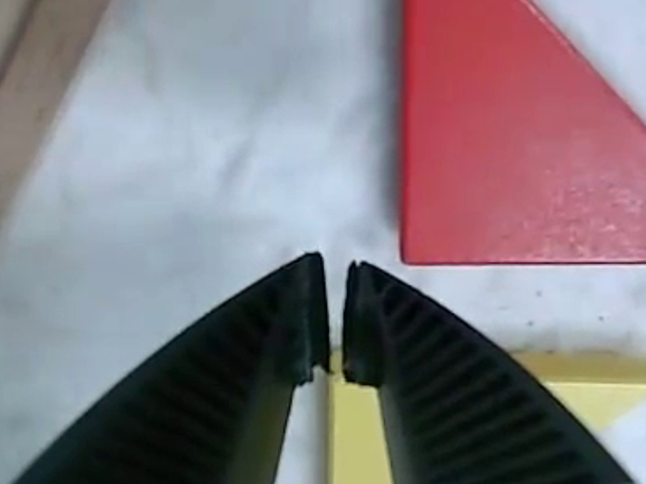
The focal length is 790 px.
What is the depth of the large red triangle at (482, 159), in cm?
13.5
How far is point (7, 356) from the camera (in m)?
0.165
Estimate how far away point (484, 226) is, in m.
0.142
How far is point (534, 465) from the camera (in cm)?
9.0
